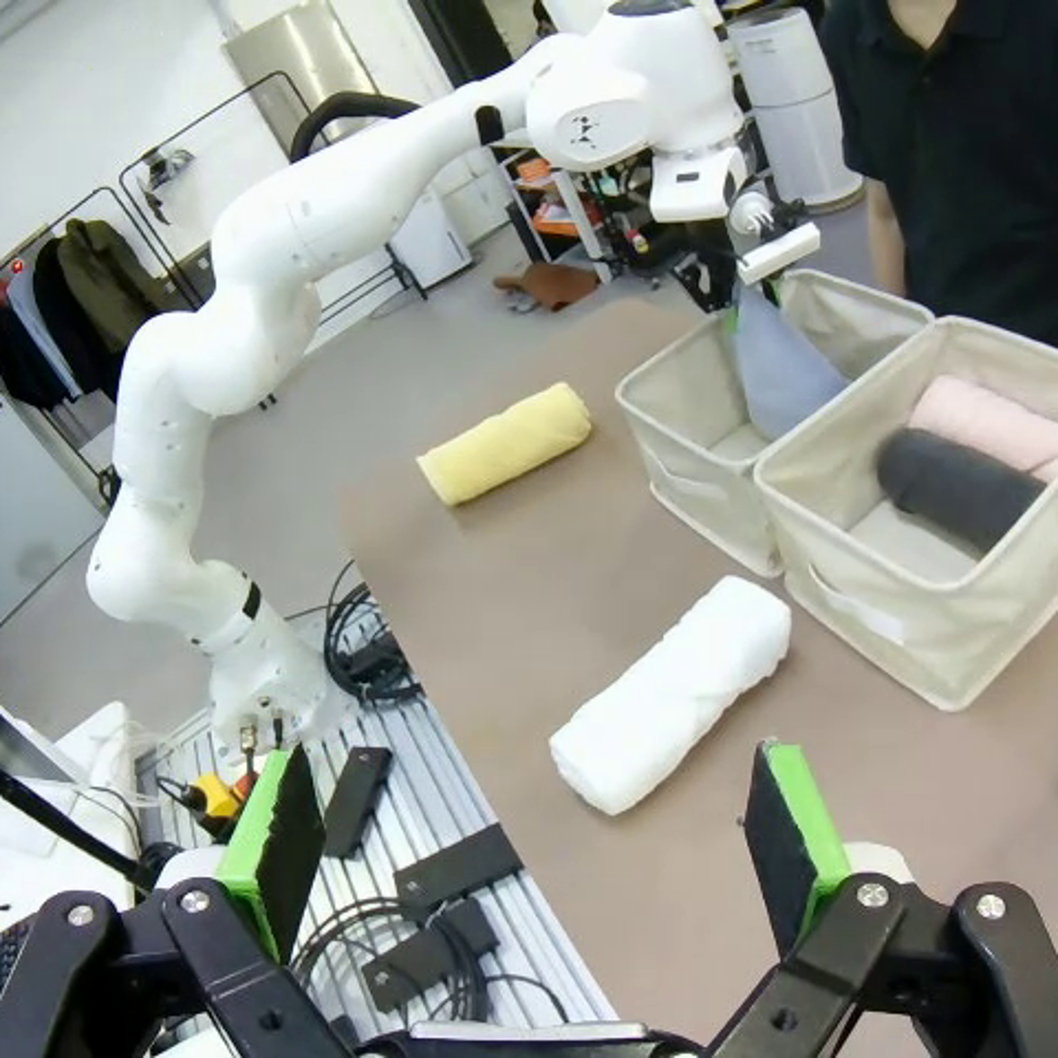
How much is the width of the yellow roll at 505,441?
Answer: about 3.3 inches
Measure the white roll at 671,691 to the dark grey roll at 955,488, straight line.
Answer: about 11.9 inches
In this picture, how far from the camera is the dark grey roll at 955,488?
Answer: about 24.4 inches
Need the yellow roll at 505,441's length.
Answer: about 8.4 inches
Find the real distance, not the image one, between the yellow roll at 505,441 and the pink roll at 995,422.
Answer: about 22.0 inches
